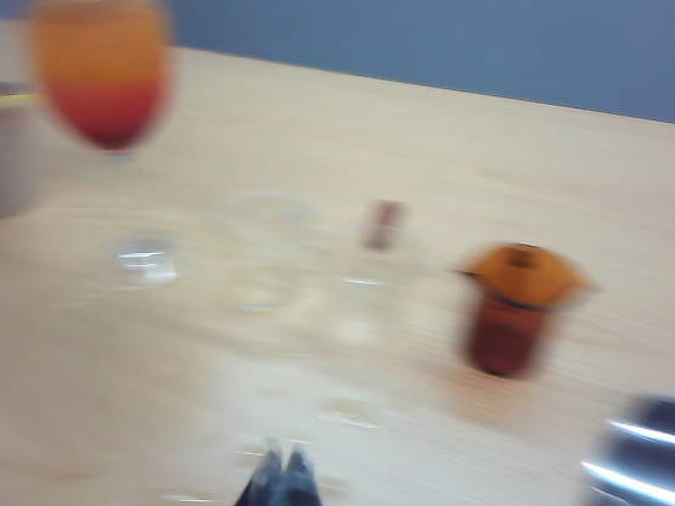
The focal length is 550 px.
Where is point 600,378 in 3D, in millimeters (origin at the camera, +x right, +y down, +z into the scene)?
(156, 74, 326)

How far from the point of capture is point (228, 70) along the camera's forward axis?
2.438 feet

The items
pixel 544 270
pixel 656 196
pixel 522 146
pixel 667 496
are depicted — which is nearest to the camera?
pixel 667 496

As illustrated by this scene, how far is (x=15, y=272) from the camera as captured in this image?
0.40m

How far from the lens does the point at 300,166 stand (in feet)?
1.74

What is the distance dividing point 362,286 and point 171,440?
0.535 feet

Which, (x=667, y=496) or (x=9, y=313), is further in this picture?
(x=9, y=313)

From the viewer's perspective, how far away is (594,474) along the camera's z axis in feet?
0.91

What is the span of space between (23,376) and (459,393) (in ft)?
0.83

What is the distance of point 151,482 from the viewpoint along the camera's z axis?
0.27 m

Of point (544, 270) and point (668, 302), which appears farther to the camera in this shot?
point (668, 302)

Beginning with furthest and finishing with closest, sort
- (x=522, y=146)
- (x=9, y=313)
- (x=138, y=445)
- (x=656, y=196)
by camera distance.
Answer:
(x=522, y=146), (x=656, y=196), (x=9, y=313), (x=138, y=445)

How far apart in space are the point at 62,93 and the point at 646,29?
57.0 cm

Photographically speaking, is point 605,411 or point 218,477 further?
point 605,411

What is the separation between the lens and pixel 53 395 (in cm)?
31.2

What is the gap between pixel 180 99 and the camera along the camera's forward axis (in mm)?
661

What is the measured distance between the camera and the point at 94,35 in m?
0.28

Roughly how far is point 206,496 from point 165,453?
34mm

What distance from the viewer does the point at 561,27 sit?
0.61m

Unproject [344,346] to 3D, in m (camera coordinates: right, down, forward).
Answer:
(0.004, 0.058, 0.343)

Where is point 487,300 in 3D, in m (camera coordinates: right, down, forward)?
(0.081, 0.026, 0.298)

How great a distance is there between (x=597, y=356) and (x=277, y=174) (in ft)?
1.03

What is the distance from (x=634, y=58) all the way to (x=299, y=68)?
1.339ft
